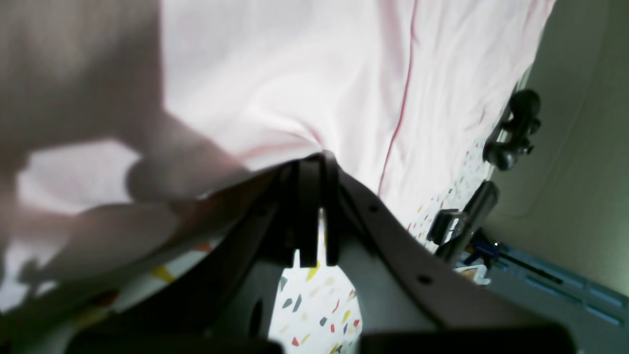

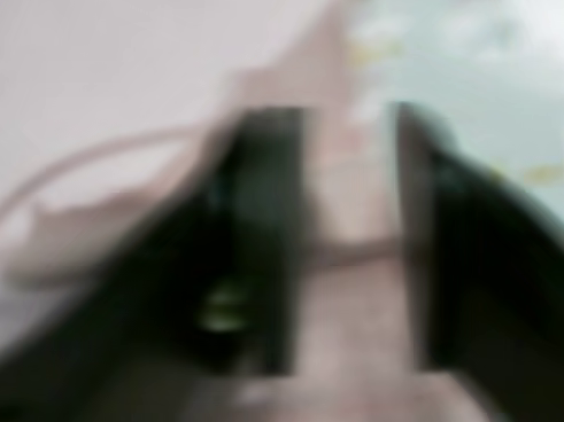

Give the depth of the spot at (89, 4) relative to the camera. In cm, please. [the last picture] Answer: The spot at (89, 4) appears at a camera distance of 17.3 cm.
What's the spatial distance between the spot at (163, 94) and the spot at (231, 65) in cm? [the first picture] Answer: The estimated distance from the spot at (231, 65) to the spot at (163, 94) is 2.3 cm.
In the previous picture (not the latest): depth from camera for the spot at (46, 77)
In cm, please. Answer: From where the picture was taken, the spot at (46, 77) is about 6.1 cm away.
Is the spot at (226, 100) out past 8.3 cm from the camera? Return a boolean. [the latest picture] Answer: true
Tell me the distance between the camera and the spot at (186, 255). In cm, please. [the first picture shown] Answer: From the lens, the spot at (186, 255) is about 9.8 cm away.
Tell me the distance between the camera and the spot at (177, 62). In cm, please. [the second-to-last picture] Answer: The distance between the lens and the spot at (177, 62) is 7.8 cm.
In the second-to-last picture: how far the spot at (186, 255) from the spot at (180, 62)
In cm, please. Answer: Between the spot at (186, 255) and the spot at (180, 62), the distance is 6.6 cm.
